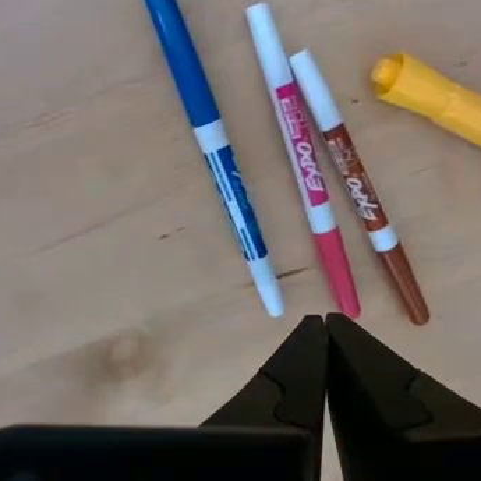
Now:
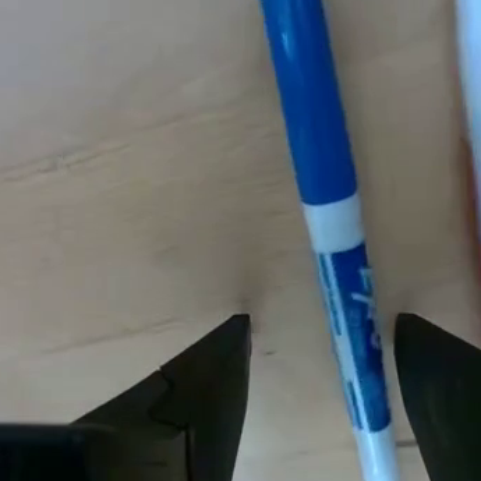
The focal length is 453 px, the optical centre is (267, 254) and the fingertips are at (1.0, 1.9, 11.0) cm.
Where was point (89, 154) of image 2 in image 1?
[58, 114]
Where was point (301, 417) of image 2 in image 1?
[208, 271]
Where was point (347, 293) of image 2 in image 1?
[229, 172]
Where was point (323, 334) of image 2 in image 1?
[218, 208]
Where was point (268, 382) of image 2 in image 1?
[184, 250]
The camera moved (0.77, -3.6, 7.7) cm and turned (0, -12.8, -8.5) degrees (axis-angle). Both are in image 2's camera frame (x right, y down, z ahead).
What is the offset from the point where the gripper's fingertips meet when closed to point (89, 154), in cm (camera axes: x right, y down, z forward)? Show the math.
In image 1: (58, 114)
Lens distortion: small
With the camera's turn undone = (58, 114) rotated by (0, 12.8, 8.5) degrees = (191, 103)
Parallax in x = 191 - 89 = 102 px
Pixels from centre = 191 - 267 = -76 px
Depth = (focal length * move right - pixels from centre * move ahead) / parallax = (453 * 0.77 - (-76) * 7.7) / 102 = (348.81 - (-585.2)) / 102 = 934.01 / 102 = 9.2 cm
Right of the camera = (x - centre x) * depth / focal length = (89 - 267) * 9.2 / 453 = -3.6 cm
Down from the camera = (y - centre y) * depth / focal length = (154 - 254) * 9.2 / 453 = -2.0 cm
Offset = (right, down, depth) - fingertips = (-3.6, -2.0, 9.2) - (1.0, 1.9, 11.0) = (-4.6, -3.9, -1.8) cm
Between the fingers? no
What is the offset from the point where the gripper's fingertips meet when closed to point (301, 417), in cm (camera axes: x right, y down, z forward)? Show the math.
In image 1: (208, 271)
Lens distortion: small
With the camera's turn undone = (208, 271) rotated by (0, 12.8, 8.5) degrees = (307, 270)
Parallax in y = 270 - 417 = -147 px
Pixels from centre = 270 - 254 = 16 px
Depth = (focal length * move down - pixels from centre * move ahead) / parallax = (453 * (-3.6) - 16 * 7.7) / (-147) = (-1630.8 - 123.2) / (-147) = -1754 / (-147) = 11.9 cm
Right of the camera = (x - centre x) * depth / focal length = (301 - 267) * 11.9 / 453 = 0.9 cm
Down from the camera = (y - centre y) * depth / focal length = (417 - 254) * 11.9 / 453 = 4.3 cm
Offset = (right, down, depth) - fingertips = (0.9, 4.3, 11.9) - (1.0, 1.9, 11.0) = (-0.1, 2.4, 0.9) cm
Between the fingers? no
